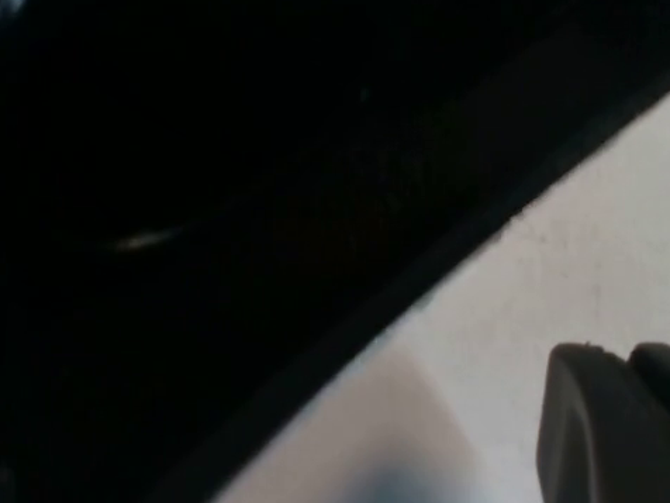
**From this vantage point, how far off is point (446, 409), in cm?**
12.8

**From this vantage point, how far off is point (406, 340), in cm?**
12.6

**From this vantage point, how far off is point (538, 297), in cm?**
14.3

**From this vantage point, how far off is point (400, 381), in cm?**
12.4

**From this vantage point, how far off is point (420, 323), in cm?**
12.8

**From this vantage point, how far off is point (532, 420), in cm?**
13.6

